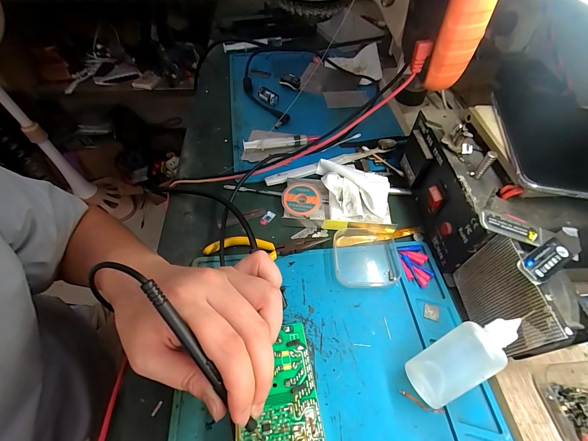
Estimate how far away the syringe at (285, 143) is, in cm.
40.3
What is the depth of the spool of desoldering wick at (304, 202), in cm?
33.6
